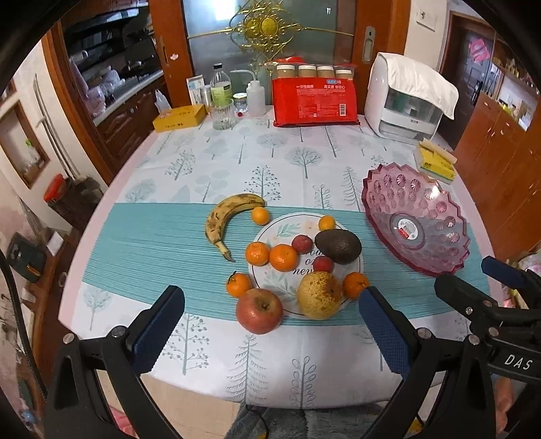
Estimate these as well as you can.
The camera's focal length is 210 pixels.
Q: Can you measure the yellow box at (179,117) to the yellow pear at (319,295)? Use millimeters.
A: 694 millimeters.
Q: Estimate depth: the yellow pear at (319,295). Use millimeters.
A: 262 millimeters.
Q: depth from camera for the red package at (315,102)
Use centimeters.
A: 53.3 centimeters.
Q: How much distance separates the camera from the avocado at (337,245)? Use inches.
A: 12.5 inches.
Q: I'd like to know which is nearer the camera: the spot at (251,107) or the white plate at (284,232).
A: The white plate at (284,232).
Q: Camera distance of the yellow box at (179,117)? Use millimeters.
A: 597 millimeters.
